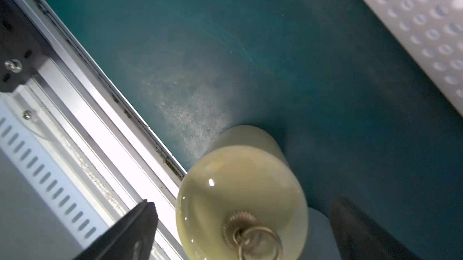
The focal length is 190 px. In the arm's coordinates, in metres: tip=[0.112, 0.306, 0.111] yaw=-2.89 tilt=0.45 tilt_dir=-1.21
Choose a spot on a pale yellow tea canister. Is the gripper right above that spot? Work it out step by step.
Pale yellow tea canister: pixel (242, 181)
Spot straight below the gripper: (241, 205)
Error right in the picture ≈ 0.000 m
Error up in the picture ≈ 0.012 m
Picture right, in the arm's axes = (cos(yaw), sin(yaw)) = (cos(-2.89), sin(-2.89)) = (-0.969, -0.249)
Picture up, in the arm's axes = (-sin(yaw), cos(yaw)) = (0.249, -0.969)
Move = error right · picture right + error up · picture up = 0.000 · (-0.969, -0.249) + 0.012 · (0.249, -0.969) = (0.003, -0.012) m
New position = tip + move = (0.112, 0.306) + (0.003, -0.012) = (0.115, 0.294) m
Distance to move = √(0.003² + (-0.012)²) = 0.012 m
Lined up (within 0.02 m)? 0.012 < 0.02, so yes
